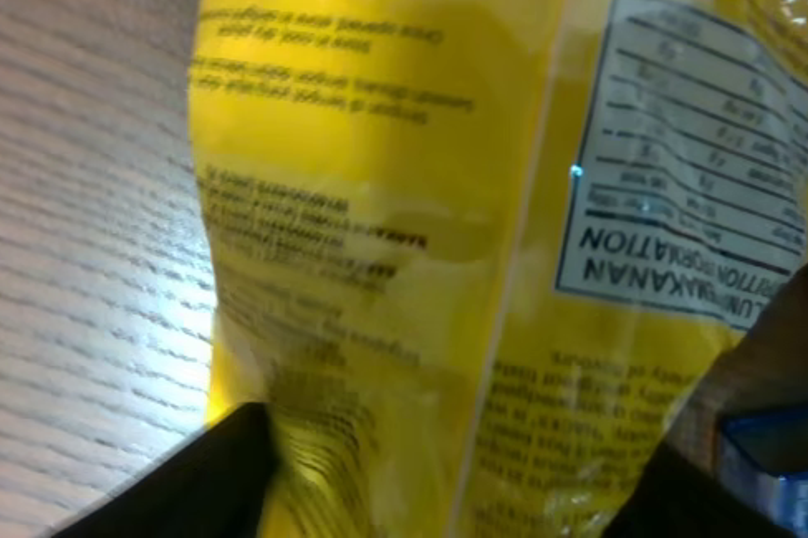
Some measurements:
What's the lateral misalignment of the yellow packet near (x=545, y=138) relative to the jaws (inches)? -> right by 0.6
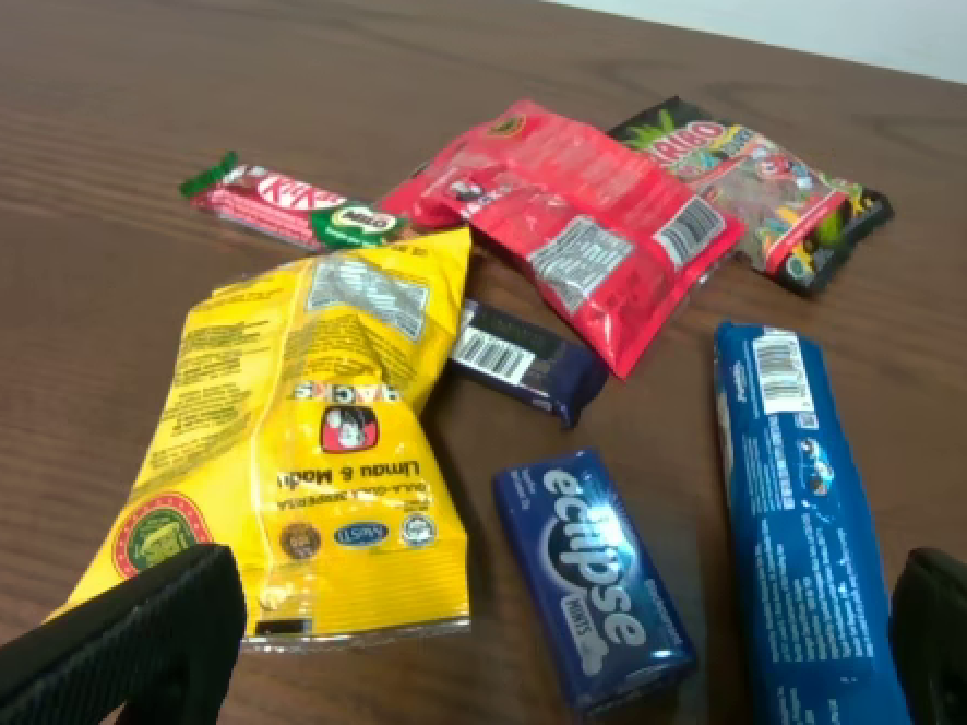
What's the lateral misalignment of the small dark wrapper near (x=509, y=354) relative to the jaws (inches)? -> left by 0.8
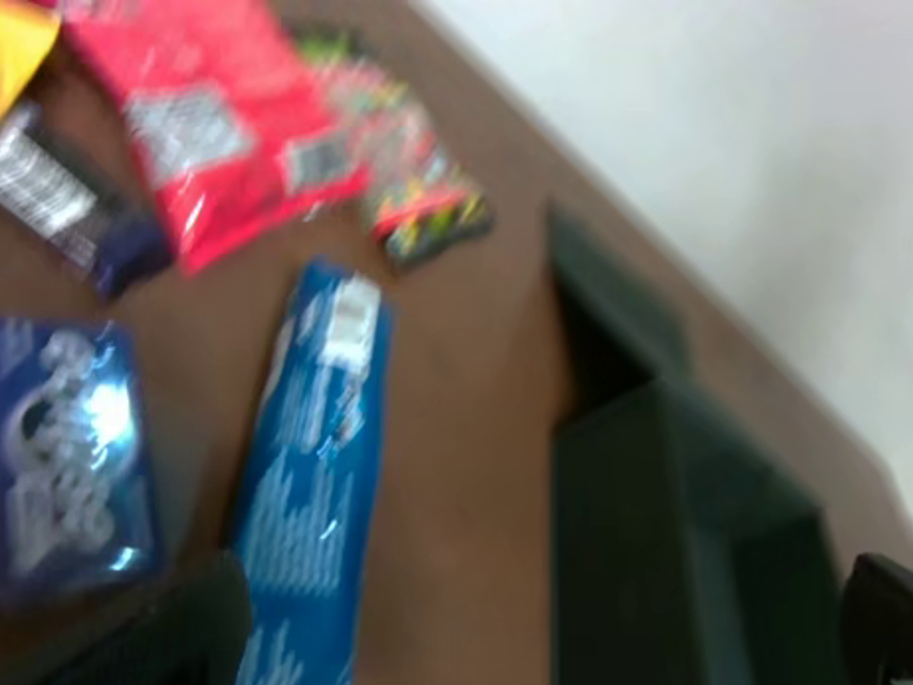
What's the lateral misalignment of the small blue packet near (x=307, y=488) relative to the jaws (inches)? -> left by 2.9
